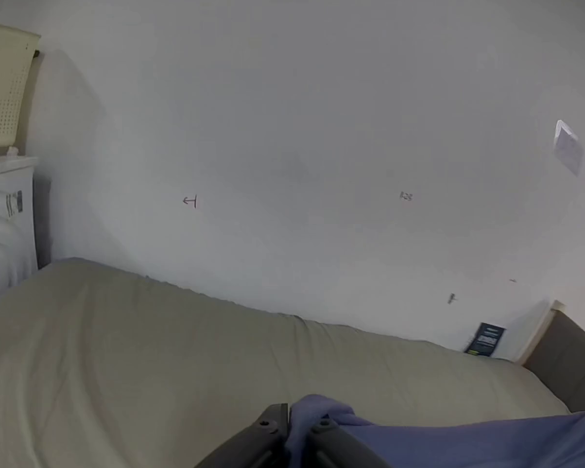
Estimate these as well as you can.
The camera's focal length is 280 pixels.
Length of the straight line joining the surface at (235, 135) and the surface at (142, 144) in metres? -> 0.309
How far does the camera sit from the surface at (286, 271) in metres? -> 0.886
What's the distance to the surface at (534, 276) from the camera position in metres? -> 0.880
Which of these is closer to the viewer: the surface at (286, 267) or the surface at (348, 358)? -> surface at (348, 358)
